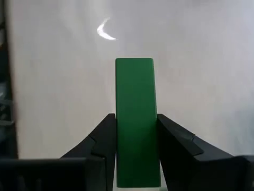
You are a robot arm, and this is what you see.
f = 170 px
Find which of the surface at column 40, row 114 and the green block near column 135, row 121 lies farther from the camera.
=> The surface at column 40, row 114
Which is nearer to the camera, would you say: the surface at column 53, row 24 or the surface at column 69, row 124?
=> The surface at column 69, row 124
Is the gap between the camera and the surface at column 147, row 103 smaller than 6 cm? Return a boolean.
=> False
